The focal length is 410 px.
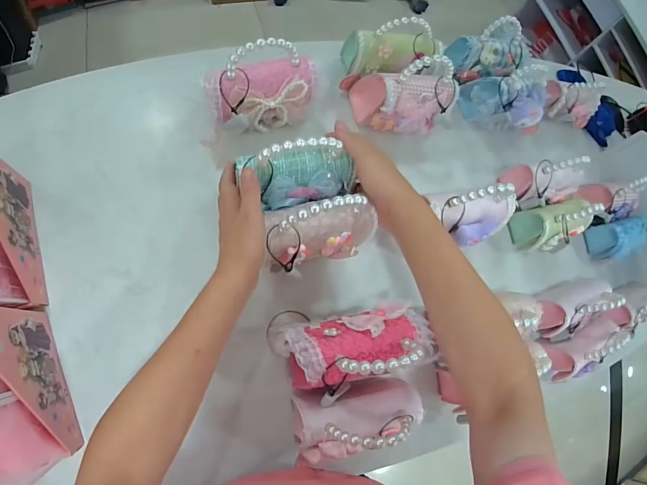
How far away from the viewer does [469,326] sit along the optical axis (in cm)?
36.6

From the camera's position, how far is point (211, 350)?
0.37 meters

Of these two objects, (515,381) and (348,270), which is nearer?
(515,381)

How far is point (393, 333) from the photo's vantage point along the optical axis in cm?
43.4

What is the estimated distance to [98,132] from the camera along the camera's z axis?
0.49 metres

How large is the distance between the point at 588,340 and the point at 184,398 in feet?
2.05

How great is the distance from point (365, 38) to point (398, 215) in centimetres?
30.2

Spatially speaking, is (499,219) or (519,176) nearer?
(499,219)

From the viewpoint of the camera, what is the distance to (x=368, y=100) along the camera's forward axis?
59.5cm

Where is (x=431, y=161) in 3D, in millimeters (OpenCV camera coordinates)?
(188, -136, 666)

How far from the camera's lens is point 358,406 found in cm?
43.8

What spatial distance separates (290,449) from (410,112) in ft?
1.68

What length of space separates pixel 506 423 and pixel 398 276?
0.31m

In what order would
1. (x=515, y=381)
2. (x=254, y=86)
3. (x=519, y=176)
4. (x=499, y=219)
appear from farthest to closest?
(x=519, y=176) > (x=499, y=219) > (x=254, y=86) > (x=515, y=381)

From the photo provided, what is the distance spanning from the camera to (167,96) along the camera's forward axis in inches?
21.14

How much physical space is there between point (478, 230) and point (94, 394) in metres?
0.57

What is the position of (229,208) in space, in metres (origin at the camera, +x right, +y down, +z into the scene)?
(-0.104, -0.038, 0.443)

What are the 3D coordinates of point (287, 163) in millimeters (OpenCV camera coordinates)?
(-40, -92, 469)

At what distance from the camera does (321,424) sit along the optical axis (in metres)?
0.41

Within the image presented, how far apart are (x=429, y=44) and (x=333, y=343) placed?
1.595 feet

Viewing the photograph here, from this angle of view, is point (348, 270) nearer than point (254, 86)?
No

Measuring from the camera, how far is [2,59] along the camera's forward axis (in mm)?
1329

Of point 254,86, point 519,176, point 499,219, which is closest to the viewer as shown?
point 254,86
